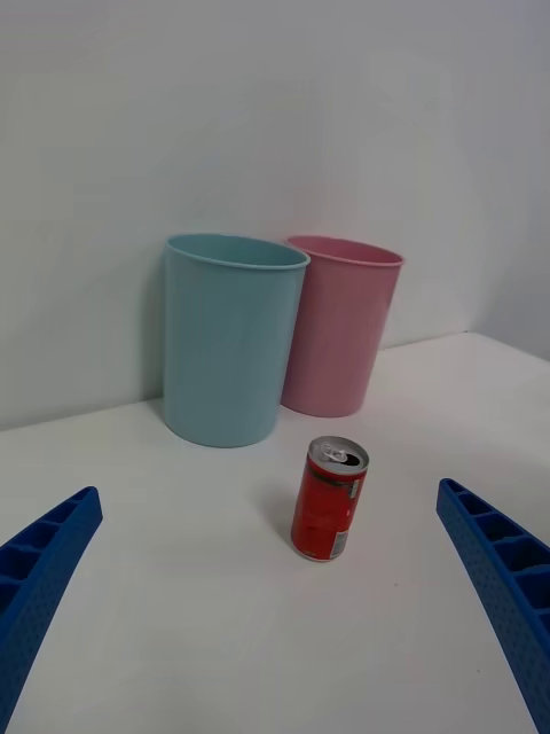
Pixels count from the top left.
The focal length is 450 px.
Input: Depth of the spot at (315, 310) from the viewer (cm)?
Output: About 57.1 centimeters
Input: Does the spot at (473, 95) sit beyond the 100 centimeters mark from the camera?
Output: No
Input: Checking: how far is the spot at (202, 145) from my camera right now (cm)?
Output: About 51.8 centimeters
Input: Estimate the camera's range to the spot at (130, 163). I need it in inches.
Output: About 18.9 inches
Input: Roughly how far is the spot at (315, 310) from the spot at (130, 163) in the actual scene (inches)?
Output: About 10.6 inches
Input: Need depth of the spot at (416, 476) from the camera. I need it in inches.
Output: About 21.2 inches
